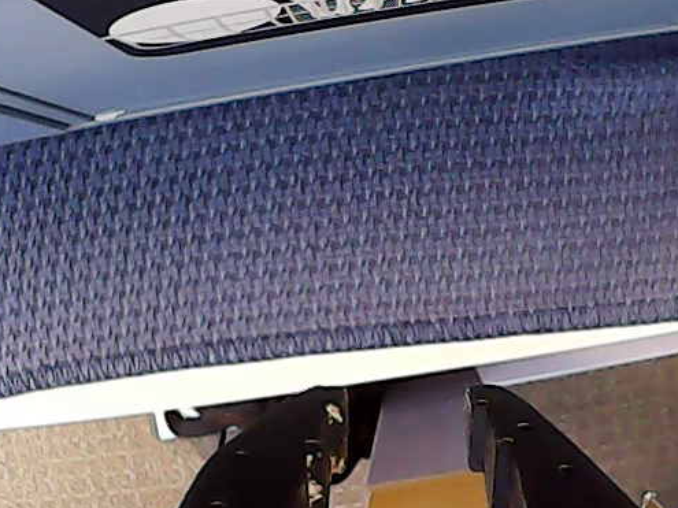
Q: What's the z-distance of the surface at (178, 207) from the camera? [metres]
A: roughly 0.341m
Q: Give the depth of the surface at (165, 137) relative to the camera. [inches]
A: roughly 13.3in
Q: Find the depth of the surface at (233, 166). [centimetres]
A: roughly 33.9cm
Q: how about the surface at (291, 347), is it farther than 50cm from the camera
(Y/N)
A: N
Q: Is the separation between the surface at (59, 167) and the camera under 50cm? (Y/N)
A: Y
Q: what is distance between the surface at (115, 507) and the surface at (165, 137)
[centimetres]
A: roughly 89.1cm
